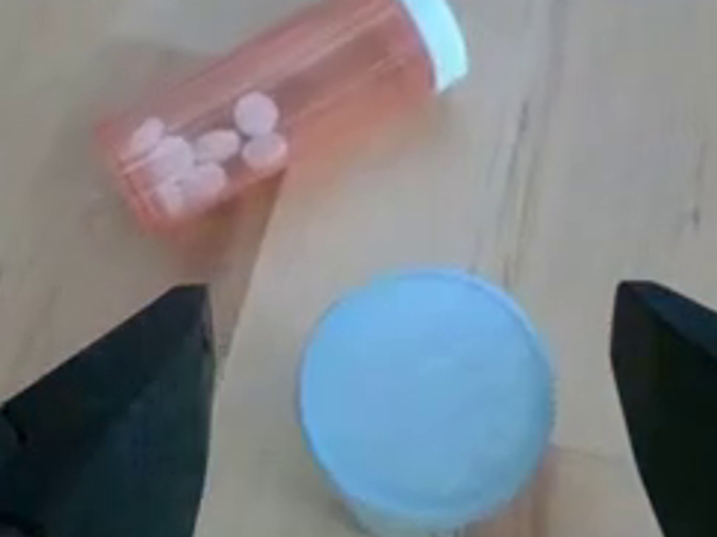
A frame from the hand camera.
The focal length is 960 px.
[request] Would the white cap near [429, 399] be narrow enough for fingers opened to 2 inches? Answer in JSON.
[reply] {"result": true}
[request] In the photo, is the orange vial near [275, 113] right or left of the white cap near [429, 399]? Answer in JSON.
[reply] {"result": "left"}
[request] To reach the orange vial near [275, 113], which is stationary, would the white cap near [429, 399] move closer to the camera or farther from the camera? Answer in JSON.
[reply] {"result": "farther"}
